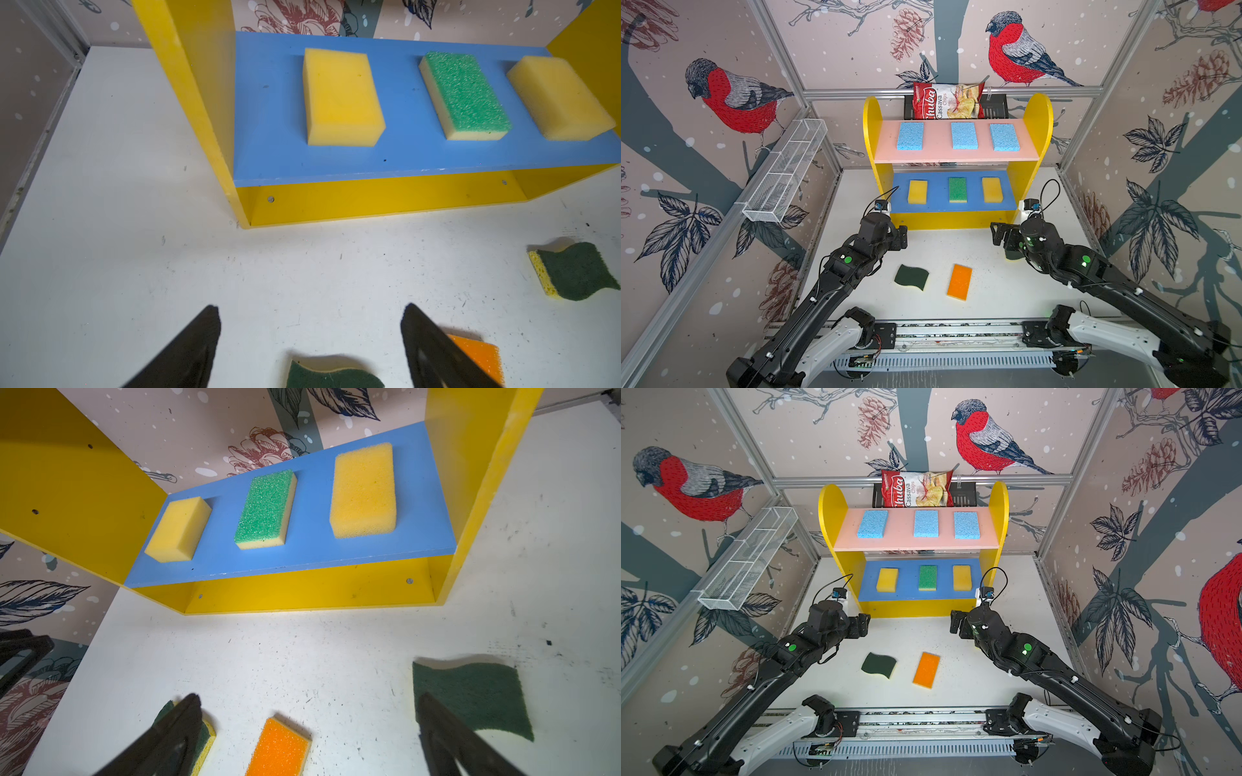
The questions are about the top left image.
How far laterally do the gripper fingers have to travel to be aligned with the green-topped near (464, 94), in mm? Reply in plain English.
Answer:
Taken left-right from the claw, the green-topped near (464, 94) is located 180 millimetres to the right.
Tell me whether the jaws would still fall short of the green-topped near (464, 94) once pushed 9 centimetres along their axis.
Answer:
Yes
